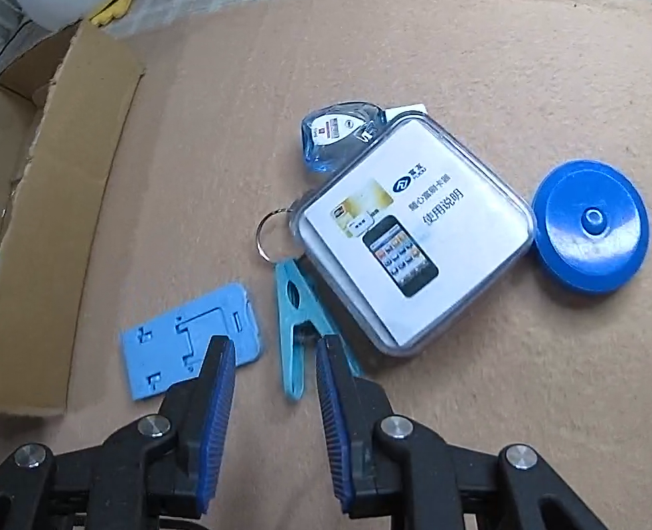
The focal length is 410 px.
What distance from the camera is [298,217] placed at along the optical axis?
15.7 cm

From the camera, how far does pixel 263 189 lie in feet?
0.637

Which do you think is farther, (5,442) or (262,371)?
(5,442)

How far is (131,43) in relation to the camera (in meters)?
0.276

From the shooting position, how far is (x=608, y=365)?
4.90 inches

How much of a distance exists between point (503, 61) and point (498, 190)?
80 millimetres

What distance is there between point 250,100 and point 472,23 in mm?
127

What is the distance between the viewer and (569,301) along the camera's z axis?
0.136 meters

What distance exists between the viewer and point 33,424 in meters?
0.218

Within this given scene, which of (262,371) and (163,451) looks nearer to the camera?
(163,451)

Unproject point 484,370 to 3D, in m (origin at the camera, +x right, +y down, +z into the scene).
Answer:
(0.059, 0.039, 0.142)

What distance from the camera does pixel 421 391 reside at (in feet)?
0.488

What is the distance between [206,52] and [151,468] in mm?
251

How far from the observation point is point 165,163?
0.223 m

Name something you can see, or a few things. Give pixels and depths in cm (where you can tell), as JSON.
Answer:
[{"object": "flat blue phone stand", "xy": [173, 346], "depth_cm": 18.4}, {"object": "key ring", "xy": [273, 233]}, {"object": "clear plastic case", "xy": [414, 239]}, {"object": "turquoise clothespin", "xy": [296, 333], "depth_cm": 16.3}, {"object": "round blue tape measure", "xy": [591, 226], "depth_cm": 12.6}]

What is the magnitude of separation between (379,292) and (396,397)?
4.4cm

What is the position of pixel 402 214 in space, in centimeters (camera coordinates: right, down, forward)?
(2.7, -1.7, 14.2)

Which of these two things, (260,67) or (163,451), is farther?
(260,67)
